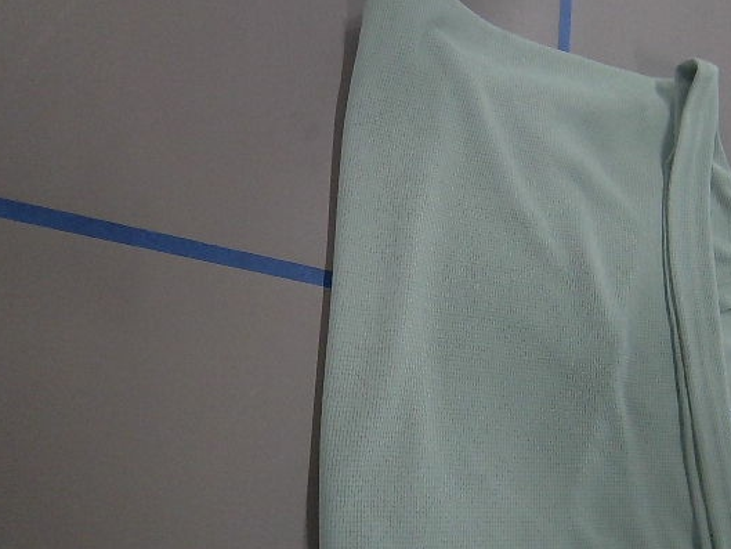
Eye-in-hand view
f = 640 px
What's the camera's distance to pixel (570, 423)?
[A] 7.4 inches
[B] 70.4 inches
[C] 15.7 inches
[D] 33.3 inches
C
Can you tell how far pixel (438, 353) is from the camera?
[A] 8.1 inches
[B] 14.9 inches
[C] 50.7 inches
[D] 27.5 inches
B
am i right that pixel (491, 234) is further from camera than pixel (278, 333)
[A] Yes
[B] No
A
